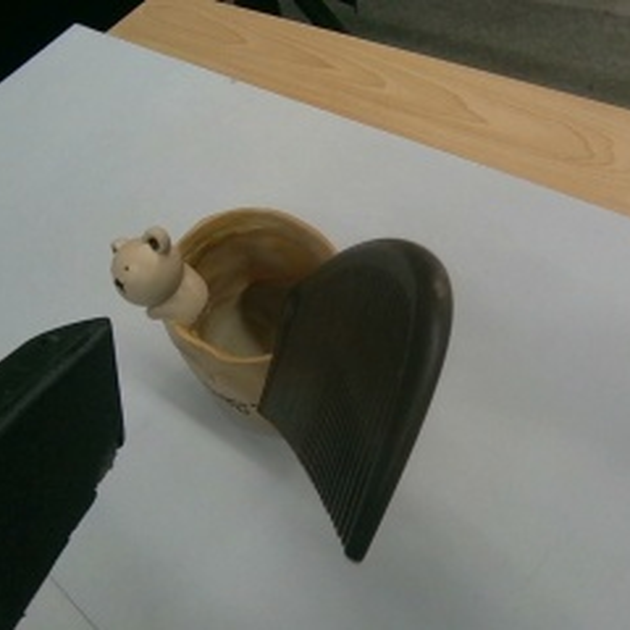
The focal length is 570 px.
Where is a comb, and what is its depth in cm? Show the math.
Location: (360, 350)
Opposite edges: (315, 480), (395, 239)
Size in the image = sqrt((395 - 315)**2 + (480 - 239)**2) = 254 px
Actual size ~ 4.8 cm
Depth = focal length * actual size / size in the image = 570 * 4.8 / 254 = 10.8 cm
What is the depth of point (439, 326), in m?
0.086
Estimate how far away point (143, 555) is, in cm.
25.0
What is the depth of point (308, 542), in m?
0.240
